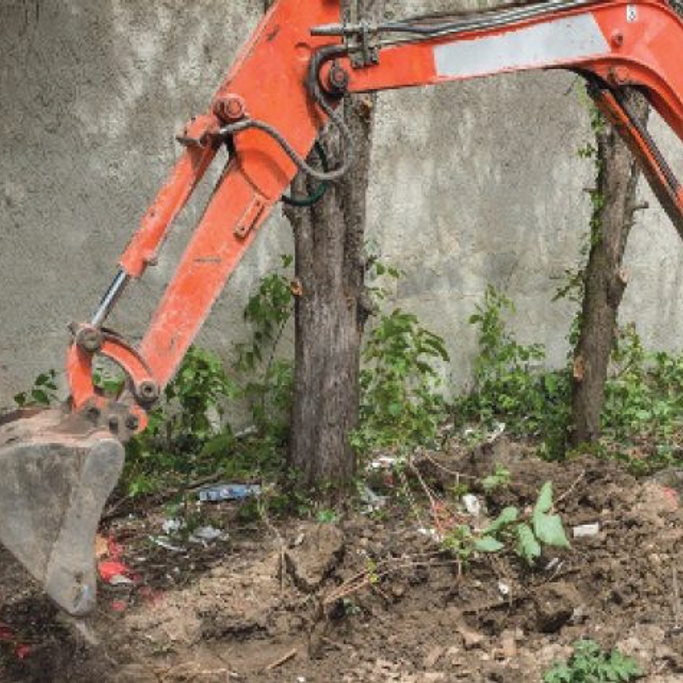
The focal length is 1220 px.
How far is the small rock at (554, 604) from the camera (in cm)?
470.9
